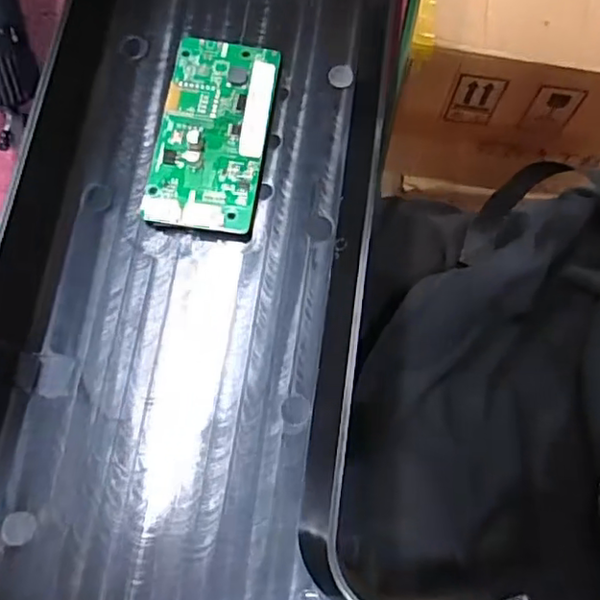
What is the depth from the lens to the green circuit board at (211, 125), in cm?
27.7
